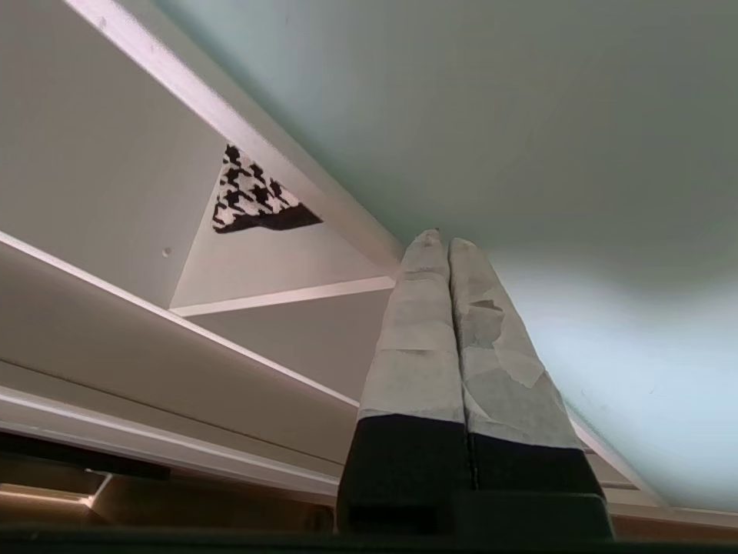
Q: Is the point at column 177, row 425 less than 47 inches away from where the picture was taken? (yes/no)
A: Yes.
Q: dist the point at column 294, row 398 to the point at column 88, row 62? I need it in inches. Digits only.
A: 16.8
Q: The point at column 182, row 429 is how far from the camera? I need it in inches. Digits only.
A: 20.4
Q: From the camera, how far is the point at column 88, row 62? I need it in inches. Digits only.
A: 18.3
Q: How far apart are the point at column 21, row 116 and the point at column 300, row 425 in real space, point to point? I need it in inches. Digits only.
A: 17.5
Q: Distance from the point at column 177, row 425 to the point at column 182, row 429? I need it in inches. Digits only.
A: 0.3
